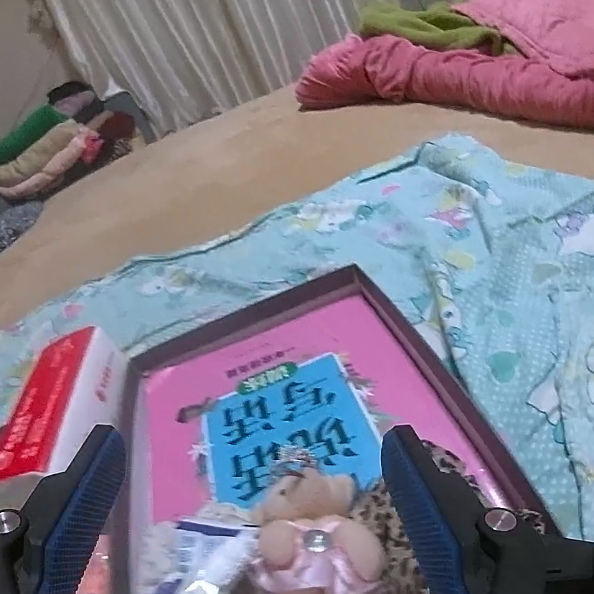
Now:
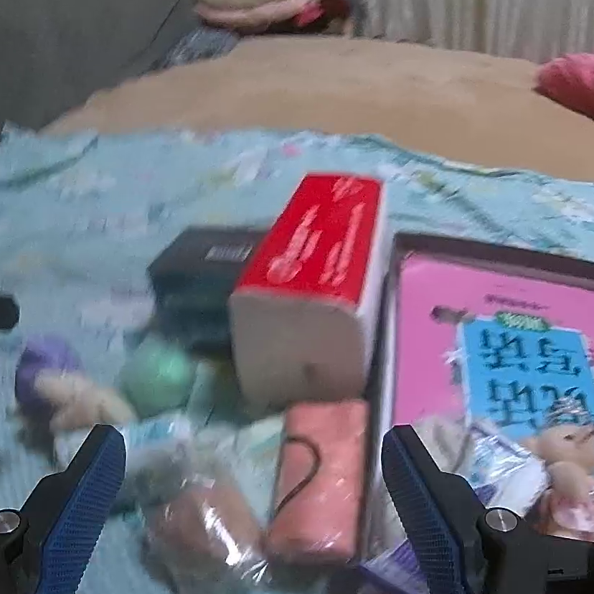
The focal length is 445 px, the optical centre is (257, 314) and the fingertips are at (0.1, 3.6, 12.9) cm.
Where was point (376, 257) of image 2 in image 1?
[74, 411]
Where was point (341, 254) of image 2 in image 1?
[40, 426]
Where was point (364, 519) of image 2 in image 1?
out of view
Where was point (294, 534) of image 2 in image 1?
out of view
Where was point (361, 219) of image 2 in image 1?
[64, 380]
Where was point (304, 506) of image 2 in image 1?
out of view
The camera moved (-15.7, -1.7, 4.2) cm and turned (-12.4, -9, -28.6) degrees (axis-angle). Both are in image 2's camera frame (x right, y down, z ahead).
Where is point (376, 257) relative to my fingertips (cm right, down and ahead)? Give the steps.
Same point in image 1: (74, 411)
Lens distortion: too large to triangulate
Depth ≈ 26.5 cm
Right of the camera ≈ 7.3 cm
Down from the camera ≈ -3.5 cm
From the fingertips = (right, down, depth) − fingertips = (7.3, -3.5, 26.5) − (0.1, 3.6, 12.9) = (7.2, -7.1, 13.6) cm
Between the fingers? no
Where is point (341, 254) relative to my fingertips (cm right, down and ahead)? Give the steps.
Same point in image 1: (40, 426)
Lens distortion: too large to triangulate
Depth ≈ 25.2 cm
Right of the camera ≈ 4.9 cm
Down from the camera ≈ -3.5 cm
From the fingertips = (right, down, depth) − fingertips = (4.9, -3.5, 25.2) − (0.1, 3.6, 12.9) = (4.8, -7.1, 12.3) cm
Between the fingers? no
